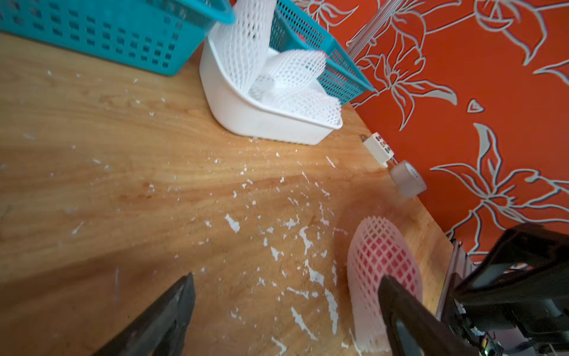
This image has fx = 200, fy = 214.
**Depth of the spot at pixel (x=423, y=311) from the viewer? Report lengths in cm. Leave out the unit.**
7.1

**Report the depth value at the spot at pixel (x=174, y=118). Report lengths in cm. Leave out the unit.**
22.8

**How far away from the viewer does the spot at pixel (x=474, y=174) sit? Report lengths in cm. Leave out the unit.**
59.6

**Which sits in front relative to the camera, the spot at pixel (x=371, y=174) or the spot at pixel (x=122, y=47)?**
spot at pixel (x=122, y=47)

